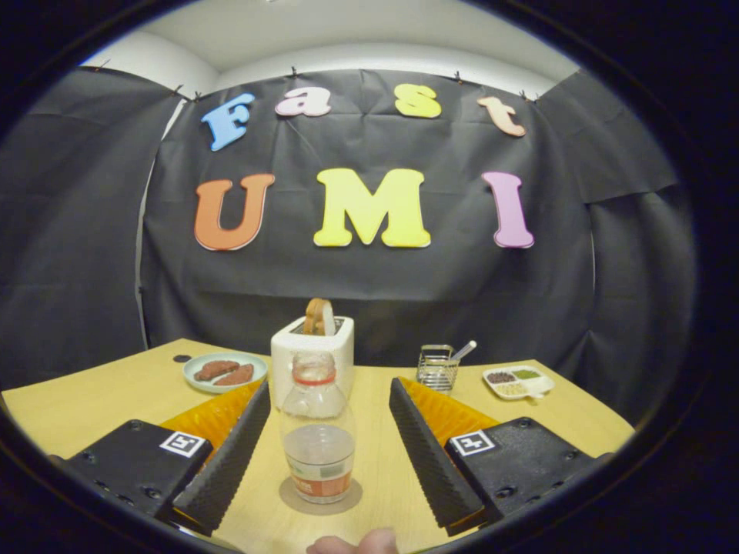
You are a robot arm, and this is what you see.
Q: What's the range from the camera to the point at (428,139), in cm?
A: 78.0 centimetres
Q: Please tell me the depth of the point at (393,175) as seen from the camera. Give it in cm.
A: 75.6 centimetres
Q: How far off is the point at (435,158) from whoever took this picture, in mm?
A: 766 millimetres
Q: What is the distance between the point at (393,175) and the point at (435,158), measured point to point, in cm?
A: 17.9 centimetres
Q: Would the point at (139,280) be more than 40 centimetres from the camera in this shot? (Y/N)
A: Y
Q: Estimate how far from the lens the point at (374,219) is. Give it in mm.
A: 733 millimetres
